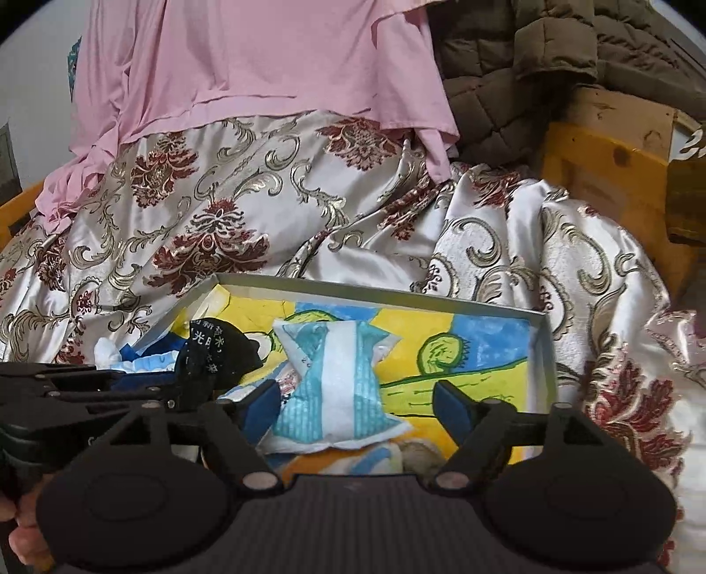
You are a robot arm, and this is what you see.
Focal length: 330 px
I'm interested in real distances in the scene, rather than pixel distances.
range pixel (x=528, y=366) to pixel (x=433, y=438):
4.2in
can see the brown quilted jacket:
1
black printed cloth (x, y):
(x=216, y=349)
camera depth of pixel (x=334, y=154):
17.6in
